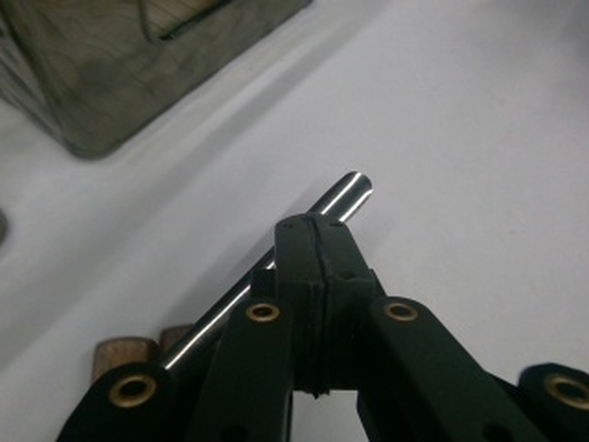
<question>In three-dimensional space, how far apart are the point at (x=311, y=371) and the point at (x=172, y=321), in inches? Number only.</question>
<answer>2.2</answer>
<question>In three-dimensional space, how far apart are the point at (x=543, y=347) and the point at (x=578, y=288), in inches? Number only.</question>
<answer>1.2</answer>
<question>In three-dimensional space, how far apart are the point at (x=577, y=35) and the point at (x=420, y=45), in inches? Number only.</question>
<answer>3.8</answer>
